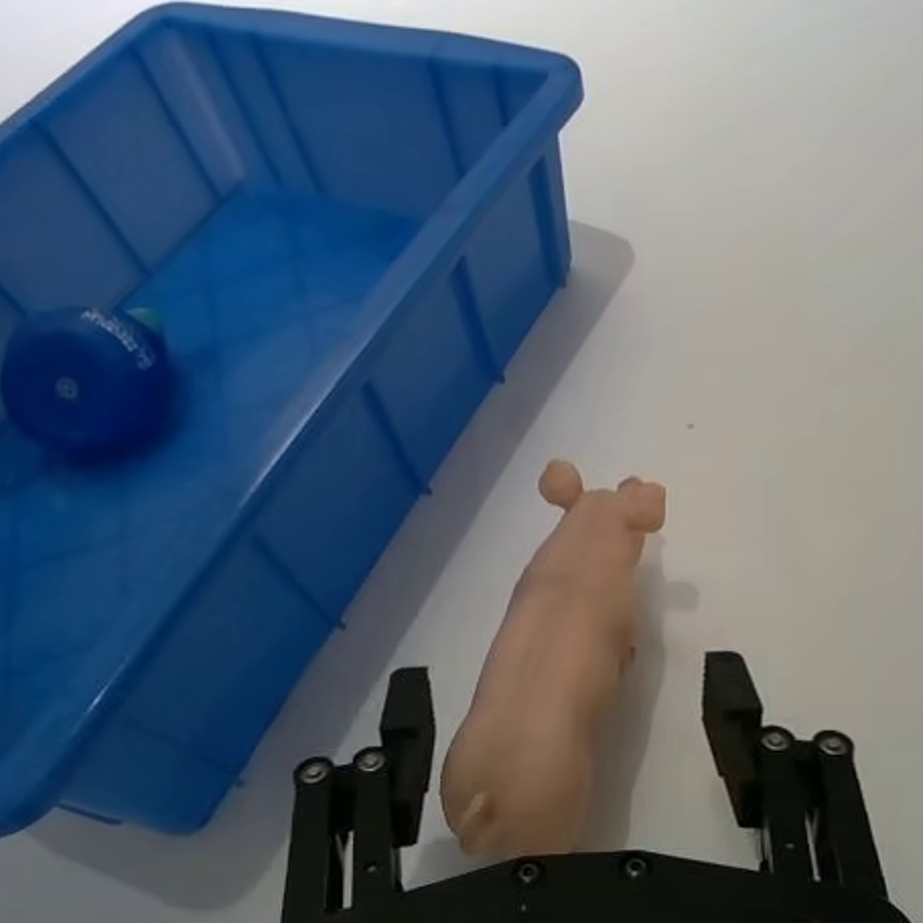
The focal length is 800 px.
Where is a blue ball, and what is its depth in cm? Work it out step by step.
Location: (84, 382)
Endpoints: (86, 309), (86, 459)
Size in the image = 459 − 309 = 150 px
Physical size ≈ 5.0 cm
Depth = focal length × physical size ÷ size in the image = 800 × 5.0 ÷ 150 = 26.7 cm
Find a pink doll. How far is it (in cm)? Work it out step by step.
Location: (550, 644)
Endpoints: (490, 647), (621, 684)
Size in the image = √((621 − 490)² + (684 − 647)²) = 136 px
Physical size ≈ 2.8 cm
Depth = focal length × physical size ÷ size in the image = 800 × 2.8 ÷ 136 = 16.5 cm
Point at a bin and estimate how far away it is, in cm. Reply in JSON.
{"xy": [506, 246], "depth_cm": 23.8}
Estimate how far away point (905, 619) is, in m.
0.204
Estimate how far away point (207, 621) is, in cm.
17.1
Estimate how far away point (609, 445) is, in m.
0.246
